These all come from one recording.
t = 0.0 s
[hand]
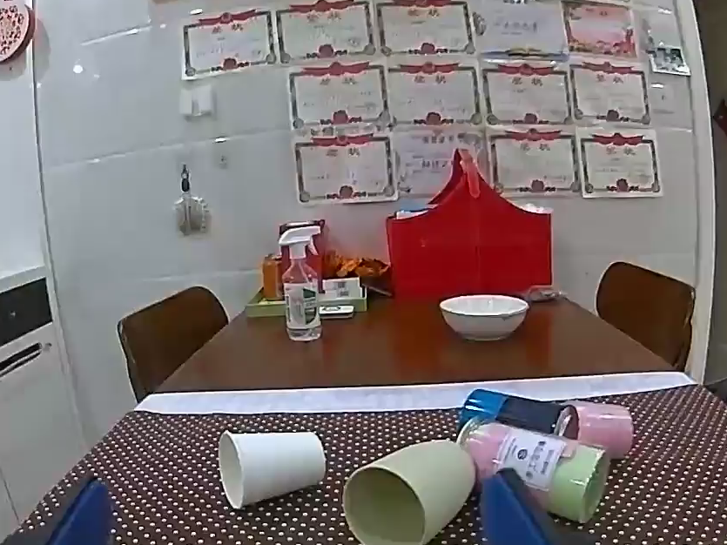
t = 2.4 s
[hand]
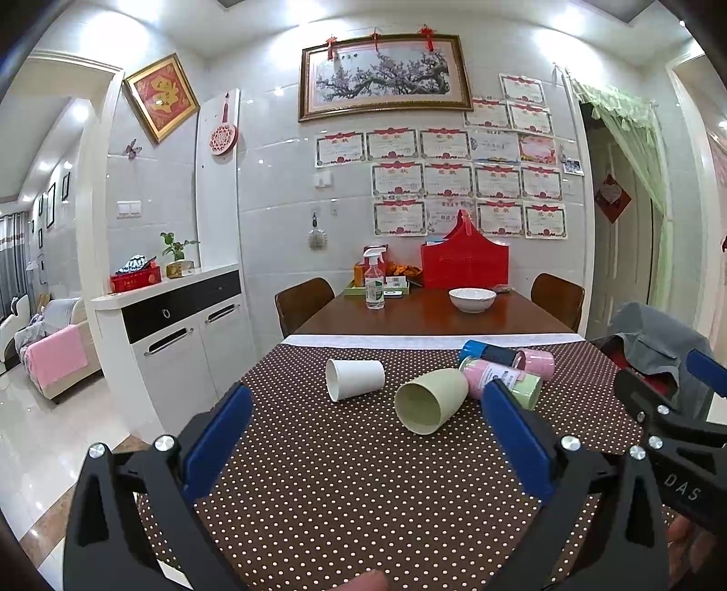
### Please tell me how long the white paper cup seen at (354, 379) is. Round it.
10 cm

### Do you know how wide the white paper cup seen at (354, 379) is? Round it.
6 cm

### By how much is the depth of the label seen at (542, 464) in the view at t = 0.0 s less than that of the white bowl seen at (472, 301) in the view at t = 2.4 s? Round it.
45 cm

